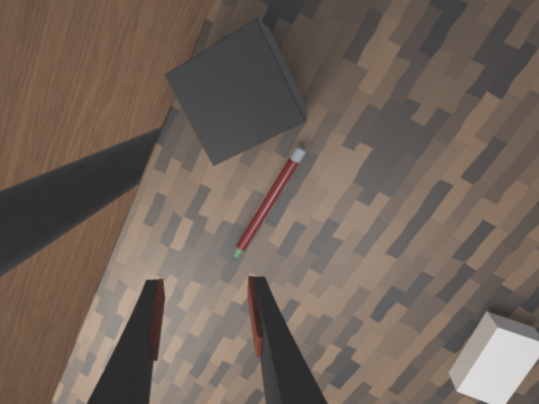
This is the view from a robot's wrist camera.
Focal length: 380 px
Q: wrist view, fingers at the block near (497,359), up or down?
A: Down
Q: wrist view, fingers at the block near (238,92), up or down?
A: Up
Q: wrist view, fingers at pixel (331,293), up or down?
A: Down
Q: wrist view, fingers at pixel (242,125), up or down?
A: Up
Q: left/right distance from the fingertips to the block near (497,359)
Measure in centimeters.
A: Right by 19.6 centimeters
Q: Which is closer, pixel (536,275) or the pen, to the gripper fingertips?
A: The pen
